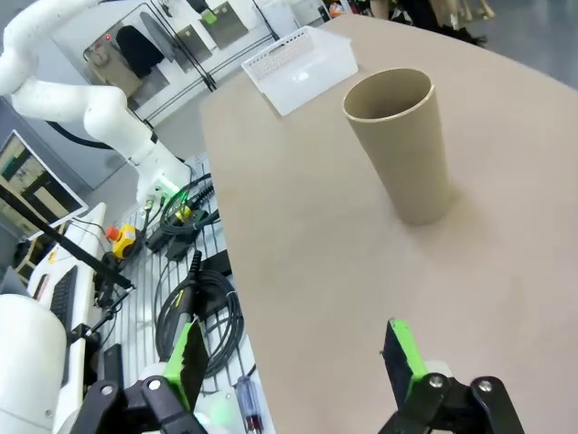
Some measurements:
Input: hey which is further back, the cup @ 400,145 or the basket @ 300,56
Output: That would be the basket.
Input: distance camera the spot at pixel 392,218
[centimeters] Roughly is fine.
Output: 38 cm.
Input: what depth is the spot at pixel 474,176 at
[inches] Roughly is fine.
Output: 14 in.
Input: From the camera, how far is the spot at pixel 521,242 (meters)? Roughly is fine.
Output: About 0.28 m from the camera.
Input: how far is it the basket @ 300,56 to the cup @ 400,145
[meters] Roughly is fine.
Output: Around 0.69 m, point to point.
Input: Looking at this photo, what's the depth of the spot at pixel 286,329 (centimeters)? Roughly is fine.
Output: 36 cm or so.
